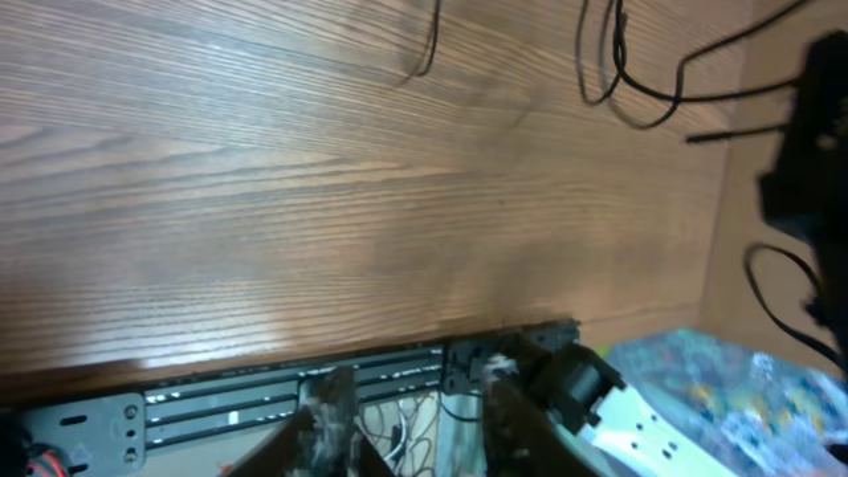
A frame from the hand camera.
Prompt: How much lateral travel brings the tool tip in line with the slotted metal rail @ (265, 398)? Use cm.
Response: 15.2 cm left.

Prompt: How far should I advance the hand so its fingertips are level with the slotted metal rail @ (265, 398)? Use cm.
Response: 22.8 cm.

Prompt: From what the wrist cam shows, up or down to be dead-on the slotted metal rail @ (265, 398)?
Response: Down.

